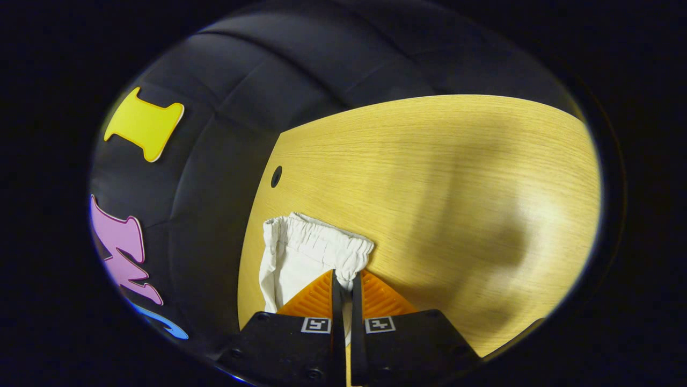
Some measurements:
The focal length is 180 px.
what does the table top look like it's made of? light wood or wood laminate
From the viewpoint of this shot, is the point at (432, 173) under 60 mm away? Return a boolean. False
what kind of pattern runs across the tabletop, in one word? woodgrain
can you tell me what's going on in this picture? a gripper with orange and black fingers is at a piece of white gathered fabric on a light wooden table, with colorful letters on a dark backdrop to the left.
Which would the camera see as farther away: the point at (379, 217) or the waistband seen at (316, 245)? The waistband seen at (316, 245).
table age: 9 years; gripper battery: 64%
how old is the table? 9 years
